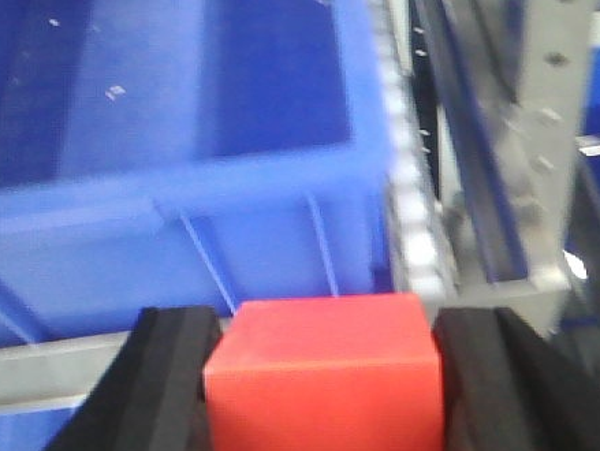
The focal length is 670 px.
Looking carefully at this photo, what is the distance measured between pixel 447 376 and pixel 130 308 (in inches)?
14.84

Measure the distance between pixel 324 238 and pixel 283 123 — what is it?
8.23 inches

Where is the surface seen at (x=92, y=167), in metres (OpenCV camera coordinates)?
(-0.173, -0.049, 0.572)

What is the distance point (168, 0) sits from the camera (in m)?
0.69

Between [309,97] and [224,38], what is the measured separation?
0.396 ft

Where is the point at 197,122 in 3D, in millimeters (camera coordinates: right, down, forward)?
(-89, -90, 586)

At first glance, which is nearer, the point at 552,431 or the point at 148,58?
the point at 552,431

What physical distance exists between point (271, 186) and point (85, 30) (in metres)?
0.44

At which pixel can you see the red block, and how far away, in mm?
(327, 402), 97 mm

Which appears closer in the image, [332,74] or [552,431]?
[552,431]

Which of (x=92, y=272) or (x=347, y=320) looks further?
(x=92, y=272)

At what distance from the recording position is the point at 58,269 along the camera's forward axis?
1.322 feet

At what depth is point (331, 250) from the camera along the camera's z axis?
40.3cm

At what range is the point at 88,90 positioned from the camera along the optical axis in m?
0.62

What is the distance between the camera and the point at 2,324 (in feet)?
1.49

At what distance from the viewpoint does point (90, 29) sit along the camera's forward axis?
2.215ft

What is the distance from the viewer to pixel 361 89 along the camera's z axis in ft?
1.13

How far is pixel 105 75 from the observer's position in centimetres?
63.5

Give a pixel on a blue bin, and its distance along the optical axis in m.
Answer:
(134, 73), 0.631 m
